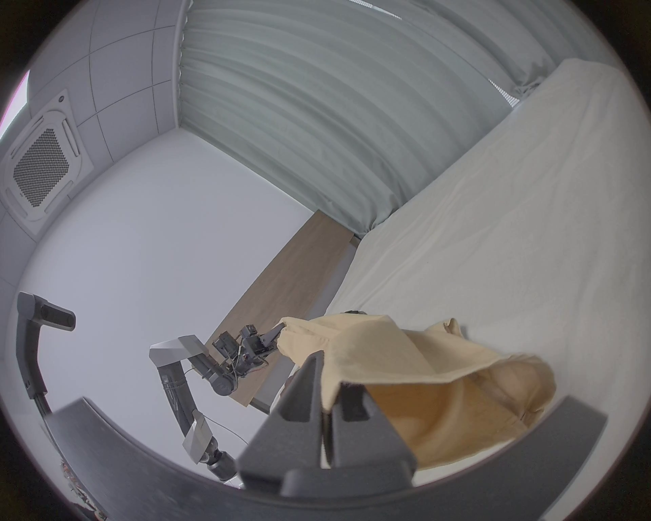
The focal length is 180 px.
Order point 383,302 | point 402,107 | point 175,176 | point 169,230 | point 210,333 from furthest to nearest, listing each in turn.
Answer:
1. point 175,176
2. point 169,230
3. point 210,333
4. point 402,107
5. point 383,302

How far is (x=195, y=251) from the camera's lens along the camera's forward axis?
106.1 cm

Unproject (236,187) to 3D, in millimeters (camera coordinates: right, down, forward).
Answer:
(-787, -654, 1387)

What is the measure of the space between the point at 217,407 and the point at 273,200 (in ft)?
5.162

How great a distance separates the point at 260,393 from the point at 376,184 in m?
1.485

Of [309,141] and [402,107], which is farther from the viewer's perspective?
[309,141]

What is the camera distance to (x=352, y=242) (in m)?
1.534

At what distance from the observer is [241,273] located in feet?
3.692

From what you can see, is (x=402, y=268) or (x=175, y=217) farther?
(x=175, y=217)

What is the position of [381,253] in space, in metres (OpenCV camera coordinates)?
(0.309, -0.038, 0.924)

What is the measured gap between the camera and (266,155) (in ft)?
4.353

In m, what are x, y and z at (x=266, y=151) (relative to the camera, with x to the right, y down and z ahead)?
(-0.492, -0.916, 1.291)

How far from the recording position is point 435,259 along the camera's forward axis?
1.614ft

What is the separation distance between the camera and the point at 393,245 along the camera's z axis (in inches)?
34.13

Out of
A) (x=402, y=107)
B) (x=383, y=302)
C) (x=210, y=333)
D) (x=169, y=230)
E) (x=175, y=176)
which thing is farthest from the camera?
(x=175, y=176)

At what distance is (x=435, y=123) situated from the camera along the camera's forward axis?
0.693m

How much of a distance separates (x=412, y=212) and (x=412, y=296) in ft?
2.002

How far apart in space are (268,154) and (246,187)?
1.130 ft

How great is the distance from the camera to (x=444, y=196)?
2.200 feet

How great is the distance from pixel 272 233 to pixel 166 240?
808mm

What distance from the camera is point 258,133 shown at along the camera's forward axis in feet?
3.929

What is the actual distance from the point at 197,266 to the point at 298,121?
121.1 cm

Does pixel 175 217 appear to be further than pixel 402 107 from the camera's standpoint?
Yes
